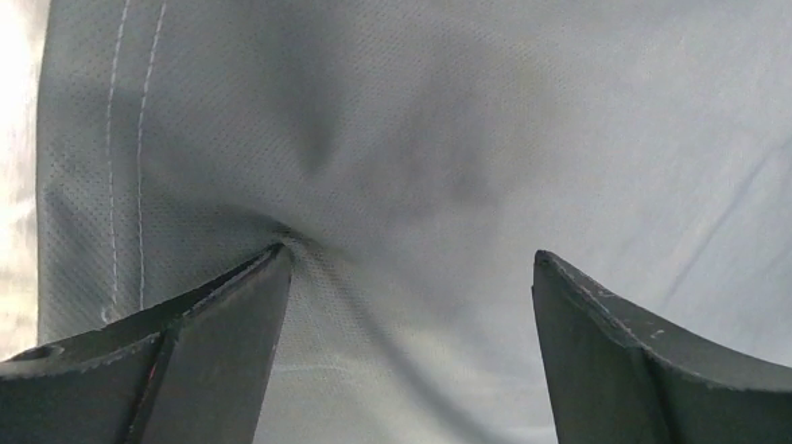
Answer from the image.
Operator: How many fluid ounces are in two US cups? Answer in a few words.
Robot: 16 fluid ounces
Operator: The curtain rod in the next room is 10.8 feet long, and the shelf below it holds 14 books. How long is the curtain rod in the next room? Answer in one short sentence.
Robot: The curtain rod is 10.8 feet long.
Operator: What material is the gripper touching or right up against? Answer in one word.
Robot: Fabric
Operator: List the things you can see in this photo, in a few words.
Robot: Grey cloth, two dark gripper fingers, pale surface
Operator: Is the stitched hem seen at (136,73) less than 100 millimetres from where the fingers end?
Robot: Yes.
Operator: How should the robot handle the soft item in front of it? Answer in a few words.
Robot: Pinch a fold and lift gently
